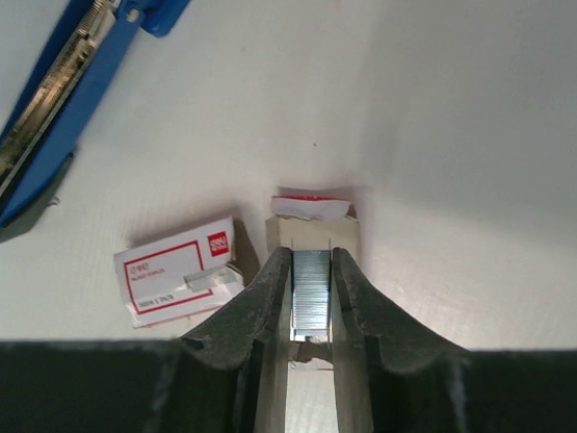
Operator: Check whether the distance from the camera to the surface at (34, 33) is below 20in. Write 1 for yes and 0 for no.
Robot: 1
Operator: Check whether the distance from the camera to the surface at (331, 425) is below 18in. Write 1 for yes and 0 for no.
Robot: 1
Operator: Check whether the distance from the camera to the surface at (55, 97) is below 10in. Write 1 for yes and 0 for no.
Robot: 1
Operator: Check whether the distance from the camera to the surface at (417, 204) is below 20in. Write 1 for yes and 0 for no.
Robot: 1
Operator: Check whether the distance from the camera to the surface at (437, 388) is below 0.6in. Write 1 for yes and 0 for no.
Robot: 0
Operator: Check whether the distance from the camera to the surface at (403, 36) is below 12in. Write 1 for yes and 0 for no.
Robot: 1
